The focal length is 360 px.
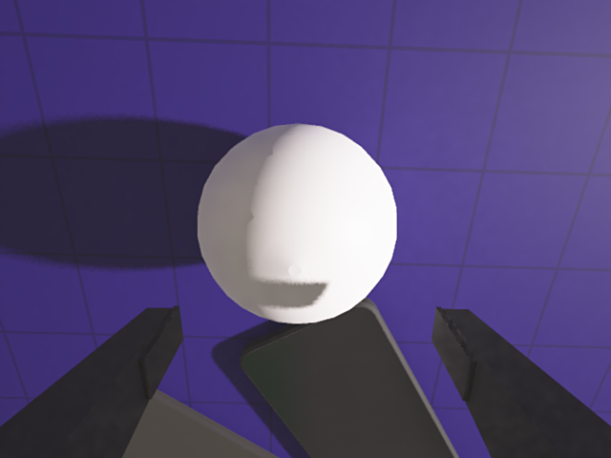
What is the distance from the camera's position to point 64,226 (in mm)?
160

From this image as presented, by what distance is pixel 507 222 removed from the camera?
0.524 feet

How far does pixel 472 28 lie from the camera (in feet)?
0.43

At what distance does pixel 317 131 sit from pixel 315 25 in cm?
5.1

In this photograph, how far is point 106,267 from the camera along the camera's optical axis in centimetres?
16.8

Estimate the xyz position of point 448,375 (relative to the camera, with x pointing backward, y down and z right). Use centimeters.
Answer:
(-19.3, 7.9, 7.7)

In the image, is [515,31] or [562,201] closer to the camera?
[515,31]

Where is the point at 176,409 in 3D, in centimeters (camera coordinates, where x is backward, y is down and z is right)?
(-19.5, 9.9, -7.1)

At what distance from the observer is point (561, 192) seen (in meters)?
0.15

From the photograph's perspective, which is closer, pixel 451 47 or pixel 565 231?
pixel 451 47

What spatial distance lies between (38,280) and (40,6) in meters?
0.12

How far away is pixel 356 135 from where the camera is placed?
145 millimetres

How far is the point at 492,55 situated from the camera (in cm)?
13.4

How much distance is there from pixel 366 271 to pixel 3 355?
0.668 ft

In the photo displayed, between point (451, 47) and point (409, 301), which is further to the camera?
point (409, 301)

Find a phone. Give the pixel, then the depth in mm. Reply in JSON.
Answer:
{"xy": [346, 388], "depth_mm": 185}

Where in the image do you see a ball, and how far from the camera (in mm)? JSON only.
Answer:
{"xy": [297, 223], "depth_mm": 91}

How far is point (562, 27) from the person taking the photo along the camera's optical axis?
0.13 meters

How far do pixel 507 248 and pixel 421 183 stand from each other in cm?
5.3
